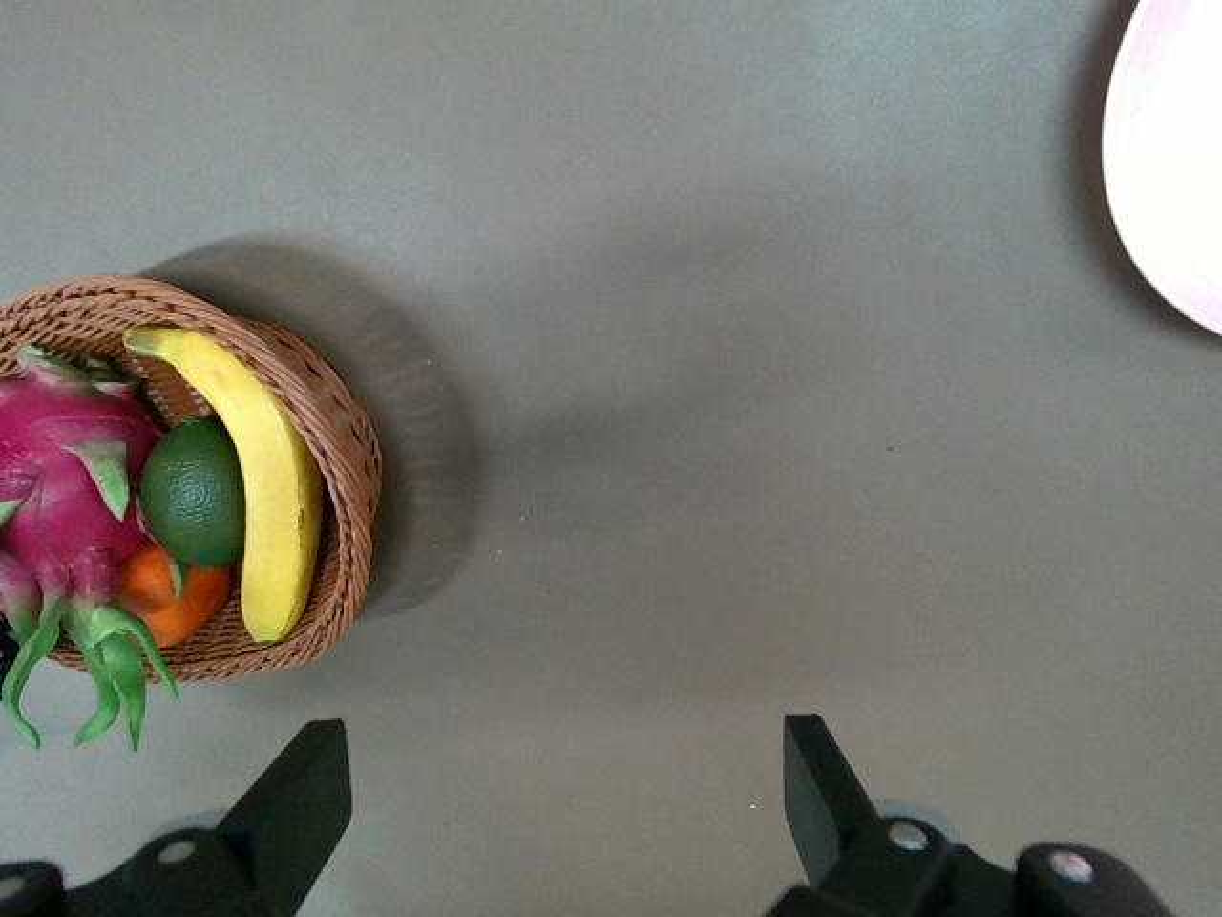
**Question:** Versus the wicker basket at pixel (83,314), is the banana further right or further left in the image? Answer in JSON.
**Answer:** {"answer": "right"}

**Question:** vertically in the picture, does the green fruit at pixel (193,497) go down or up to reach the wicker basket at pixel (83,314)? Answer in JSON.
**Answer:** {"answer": "up"}

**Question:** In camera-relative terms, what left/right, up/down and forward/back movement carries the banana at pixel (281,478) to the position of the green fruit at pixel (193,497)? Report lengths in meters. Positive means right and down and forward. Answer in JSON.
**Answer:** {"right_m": -0.049, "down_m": 0.010, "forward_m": 0.001}

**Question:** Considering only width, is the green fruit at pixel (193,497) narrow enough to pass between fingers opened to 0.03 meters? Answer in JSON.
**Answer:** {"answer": false}

